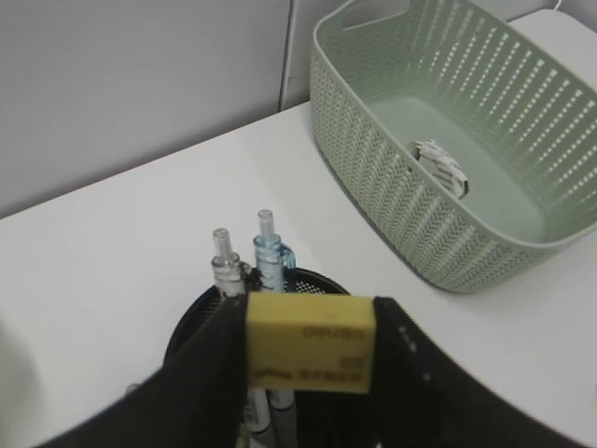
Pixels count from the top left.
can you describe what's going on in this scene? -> a blurry gripper at the bottom is holding a yellowish block over a dark round holder with a few clear and bluish pen-like items standing in it. a pale green plastic basket with a small white and dark item inside sits at the upper right. everything is on a white surface with a grey panel behind it.
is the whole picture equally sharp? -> no, the stuff closest to the camera at the bottom is blurry while things further back look clearer.
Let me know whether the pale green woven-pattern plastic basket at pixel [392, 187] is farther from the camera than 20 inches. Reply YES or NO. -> NO
